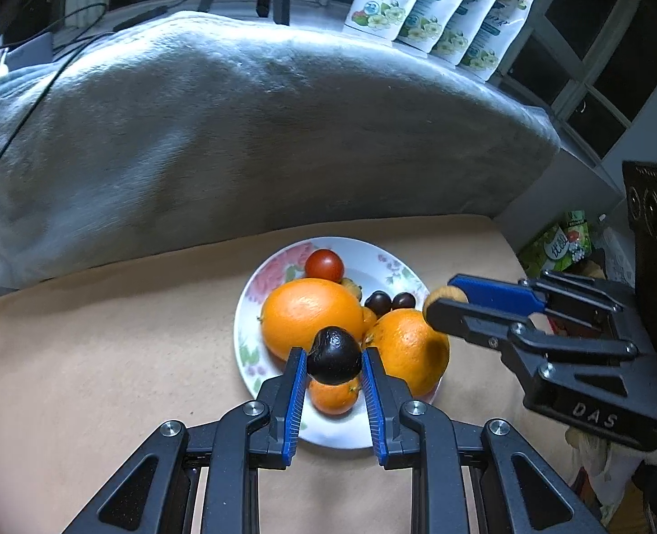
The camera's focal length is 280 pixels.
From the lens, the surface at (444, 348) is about 17.7 centimetres away.
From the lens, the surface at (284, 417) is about 7.5 centimetres away.
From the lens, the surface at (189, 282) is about 22.6 centimetres away.
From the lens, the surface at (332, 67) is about 14.3 centimetres away.
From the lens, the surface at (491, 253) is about 35.3 centimetres away.
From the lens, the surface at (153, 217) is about 17.0 centimetres away.
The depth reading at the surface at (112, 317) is 19.0 centimetres.
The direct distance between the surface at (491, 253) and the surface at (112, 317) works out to 46.1 centimetres.
